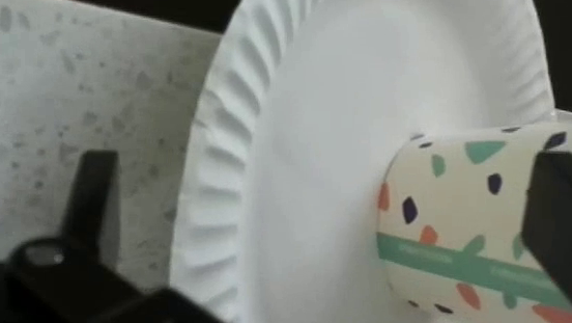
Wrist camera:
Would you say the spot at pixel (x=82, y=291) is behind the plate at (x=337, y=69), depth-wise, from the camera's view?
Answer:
nope
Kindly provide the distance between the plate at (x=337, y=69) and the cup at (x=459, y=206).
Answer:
0.054 m
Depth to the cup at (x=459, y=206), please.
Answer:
0.234 m
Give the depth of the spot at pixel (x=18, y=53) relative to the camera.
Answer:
0.150 m
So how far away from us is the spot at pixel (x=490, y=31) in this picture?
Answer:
0.283 m
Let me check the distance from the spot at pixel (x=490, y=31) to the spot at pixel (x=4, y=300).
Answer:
0.218 m
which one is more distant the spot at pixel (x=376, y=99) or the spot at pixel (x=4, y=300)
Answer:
the spot at pixel (x=376, y=99)
